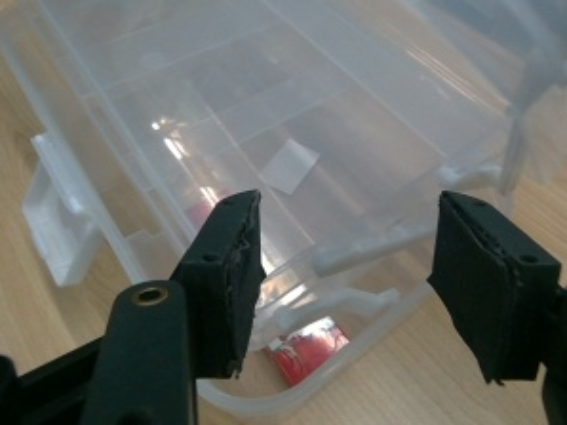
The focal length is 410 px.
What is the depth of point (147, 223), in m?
0.305
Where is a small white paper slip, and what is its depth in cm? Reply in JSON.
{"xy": [292, 162], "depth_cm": 29.8}
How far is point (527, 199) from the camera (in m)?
0.347
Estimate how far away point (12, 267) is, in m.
0.278
